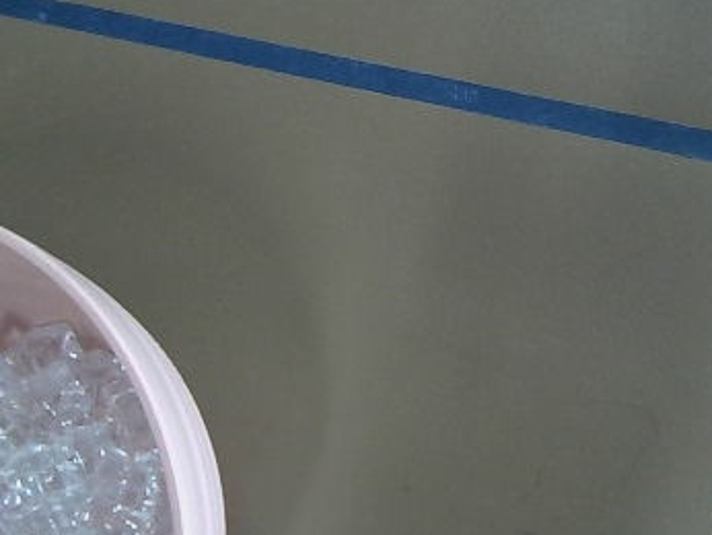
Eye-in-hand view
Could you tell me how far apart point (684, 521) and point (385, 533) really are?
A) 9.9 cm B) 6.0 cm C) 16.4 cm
A
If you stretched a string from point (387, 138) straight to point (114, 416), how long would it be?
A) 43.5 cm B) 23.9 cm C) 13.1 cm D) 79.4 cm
C
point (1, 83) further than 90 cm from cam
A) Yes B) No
B
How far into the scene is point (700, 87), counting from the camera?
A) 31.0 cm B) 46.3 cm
A
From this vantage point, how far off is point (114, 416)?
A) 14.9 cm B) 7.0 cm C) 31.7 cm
C
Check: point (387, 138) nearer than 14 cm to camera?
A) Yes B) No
B
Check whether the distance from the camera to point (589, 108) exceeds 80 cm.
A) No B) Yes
A
